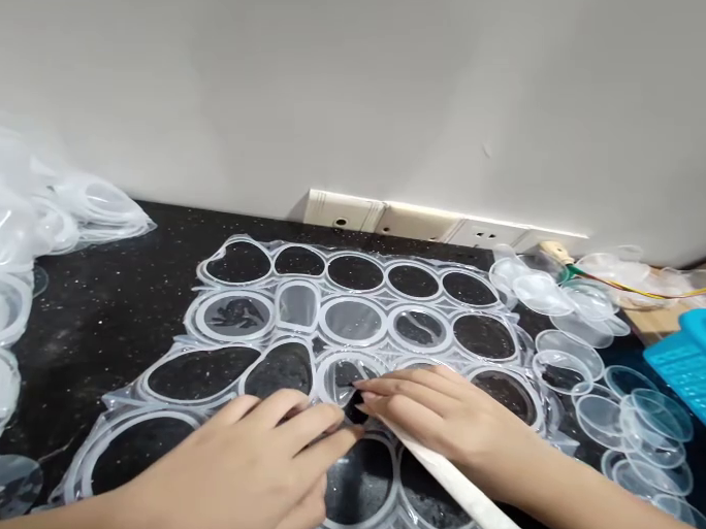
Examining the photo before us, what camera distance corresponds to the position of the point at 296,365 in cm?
23.2

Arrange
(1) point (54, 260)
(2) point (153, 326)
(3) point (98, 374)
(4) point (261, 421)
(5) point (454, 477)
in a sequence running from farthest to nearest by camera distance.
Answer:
(1) point (54, 260) > (2) point (153, 326) > (3) point (98, 374) > (4) point (261, 421) > (5) point (454, 477)

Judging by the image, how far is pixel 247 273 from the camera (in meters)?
0.293

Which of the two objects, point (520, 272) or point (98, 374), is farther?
point (520, 272)

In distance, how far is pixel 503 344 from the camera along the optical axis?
29.2 centimetres

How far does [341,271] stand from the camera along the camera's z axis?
0.321m

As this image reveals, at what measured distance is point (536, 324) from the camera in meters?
0.328

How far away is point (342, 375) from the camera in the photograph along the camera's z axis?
0.764 ft

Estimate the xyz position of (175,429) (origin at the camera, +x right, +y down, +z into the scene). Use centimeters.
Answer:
(-11.2, 13.7, 18.4)

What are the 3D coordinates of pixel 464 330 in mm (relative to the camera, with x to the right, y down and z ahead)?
(104, 82, 298)

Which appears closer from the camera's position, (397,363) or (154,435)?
(154,435)

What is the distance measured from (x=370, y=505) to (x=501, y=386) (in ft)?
0.497

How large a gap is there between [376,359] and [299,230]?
0.667 ft

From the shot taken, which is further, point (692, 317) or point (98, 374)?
point (692, 317)

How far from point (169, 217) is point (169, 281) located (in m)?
0.112

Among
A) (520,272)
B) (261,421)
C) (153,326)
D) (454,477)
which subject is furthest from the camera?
(520,272)

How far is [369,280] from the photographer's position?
32.2 cm

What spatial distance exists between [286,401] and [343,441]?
0.046m

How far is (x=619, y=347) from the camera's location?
33.2 centimetres

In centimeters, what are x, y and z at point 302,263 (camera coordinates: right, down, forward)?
(-5.1, -0.1, 32.0)

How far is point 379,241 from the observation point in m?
0.383

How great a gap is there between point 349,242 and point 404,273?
0.077 meters

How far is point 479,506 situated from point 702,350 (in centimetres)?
26.8
